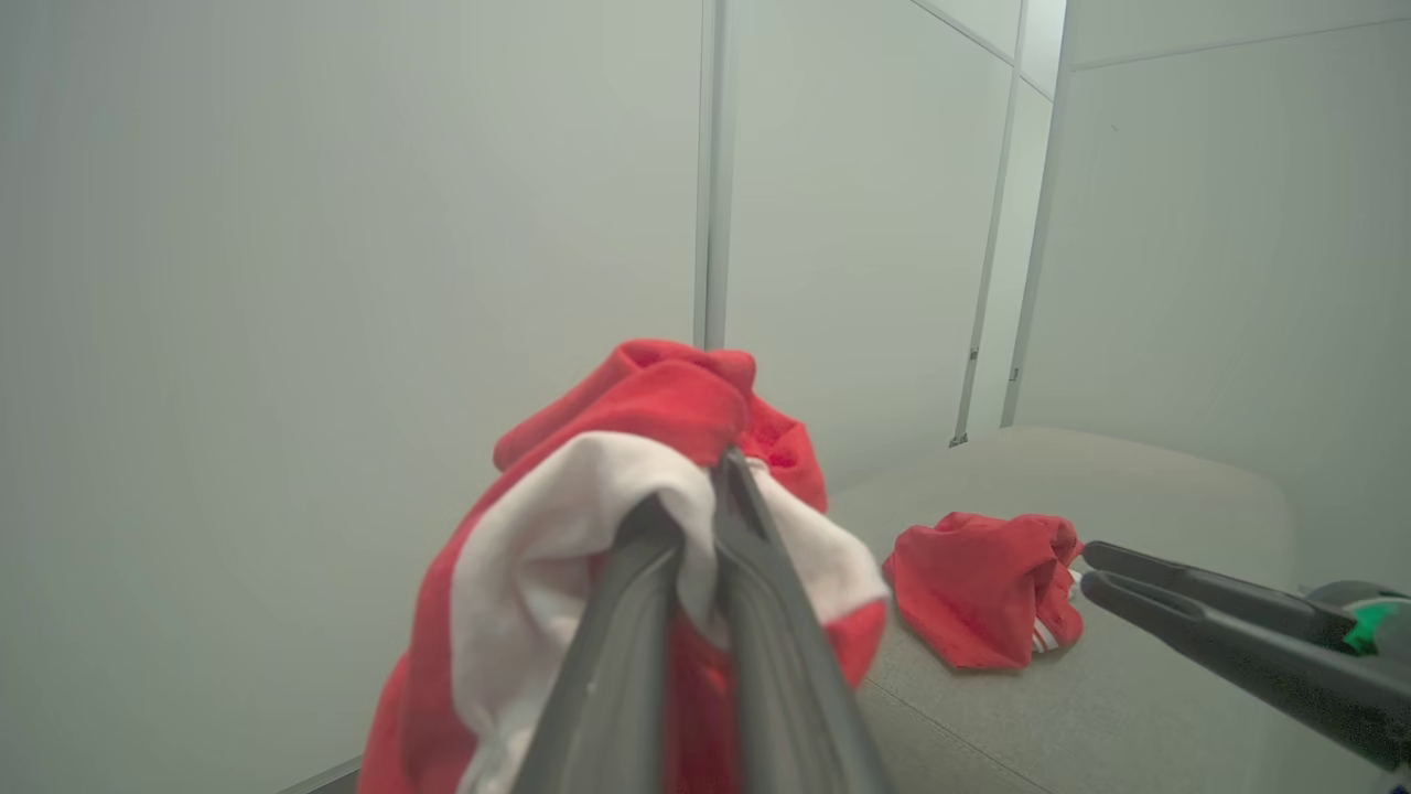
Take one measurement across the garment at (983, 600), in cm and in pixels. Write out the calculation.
Physical size ≈ 12.3 cm
Opposite edges: (983, 516), (983, 667)
Apparent size = 667 - 516 = 151 px
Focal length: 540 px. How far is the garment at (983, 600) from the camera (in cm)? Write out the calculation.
Depth = focal length × physical size / apparent size = 540 × 12.3 / 151 = 44.0 cm
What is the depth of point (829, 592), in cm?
8.3
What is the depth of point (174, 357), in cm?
46.4
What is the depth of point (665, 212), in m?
0.798
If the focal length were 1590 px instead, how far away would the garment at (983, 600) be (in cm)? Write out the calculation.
Depth = focal length × physical size / apparent size = 1590 × 12.3 / 151 = 129.5 cm
